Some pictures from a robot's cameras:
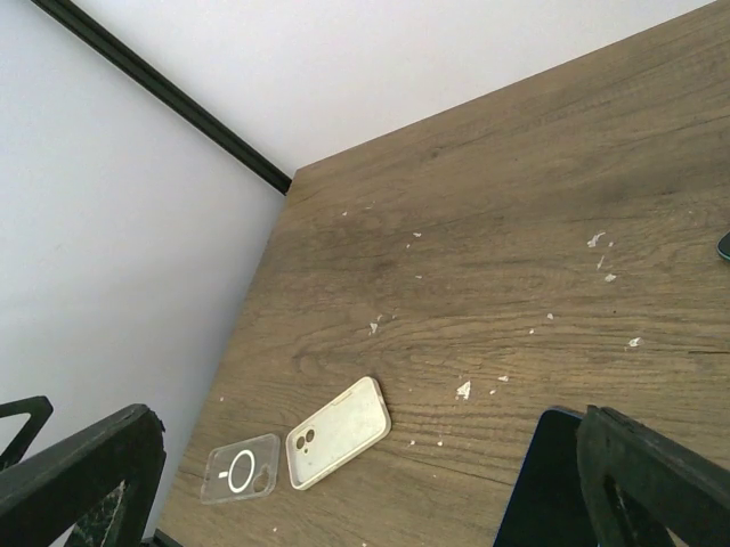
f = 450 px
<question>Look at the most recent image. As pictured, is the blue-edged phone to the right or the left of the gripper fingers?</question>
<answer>right</answer>
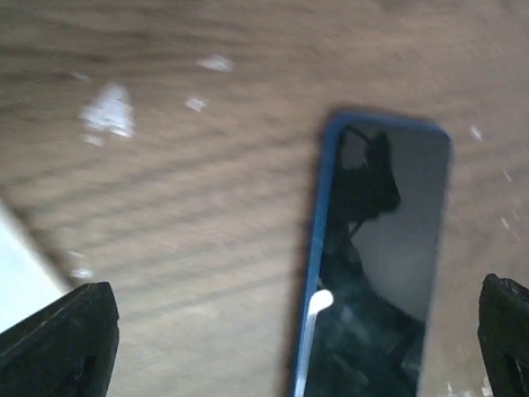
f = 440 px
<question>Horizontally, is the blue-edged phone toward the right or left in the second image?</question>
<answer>right</answer>
